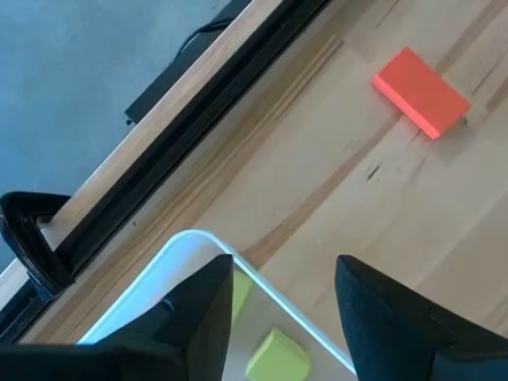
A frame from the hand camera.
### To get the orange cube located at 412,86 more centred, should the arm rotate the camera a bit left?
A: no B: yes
A

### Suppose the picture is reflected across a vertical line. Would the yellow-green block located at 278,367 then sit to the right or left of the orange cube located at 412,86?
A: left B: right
B

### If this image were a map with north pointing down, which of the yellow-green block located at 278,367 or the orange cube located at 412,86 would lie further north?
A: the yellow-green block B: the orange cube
A

